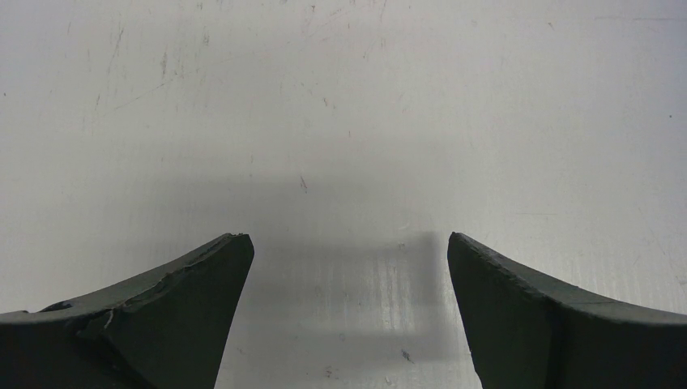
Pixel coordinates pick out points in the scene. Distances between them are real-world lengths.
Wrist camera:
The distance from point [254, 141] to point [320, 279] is 7.6 centimetres.
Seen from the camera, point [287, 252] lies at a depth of 16.1 centimetres.
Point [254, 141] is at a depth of 17.6 centimetres.
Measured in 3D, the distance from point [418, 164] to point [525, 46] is 9.5 centimetres.
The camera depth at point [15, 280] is 15.4 centimetres.
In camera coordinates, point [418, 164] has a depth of 17.5 centimetres.
